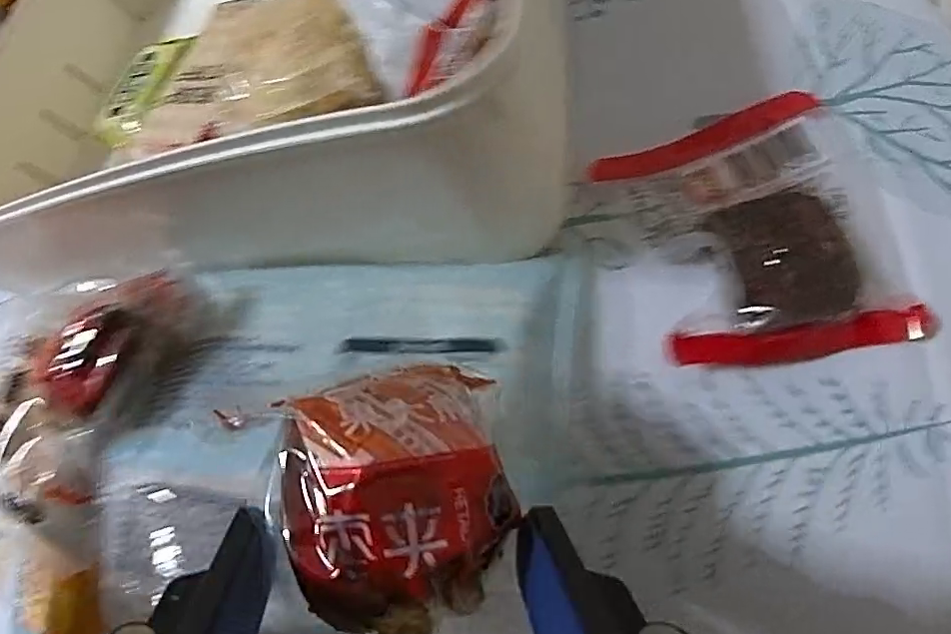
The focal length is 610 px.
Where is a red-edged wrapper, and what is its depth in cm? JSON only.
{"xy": [783, 255], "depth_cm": 13.5}
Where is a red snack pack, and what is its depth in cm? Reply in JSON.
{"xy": [394, 504], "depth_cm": 10.1}
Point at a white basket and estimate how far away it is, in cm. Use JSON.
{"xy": [394, 175], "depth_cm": 13.0}
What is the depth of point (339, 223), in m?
0.159
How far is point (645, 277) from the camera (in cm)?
16.6
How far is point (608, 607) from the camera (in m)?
0.082
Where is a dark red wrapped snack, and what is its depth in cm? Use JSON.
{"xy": [94, 364], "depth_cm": 15.9}
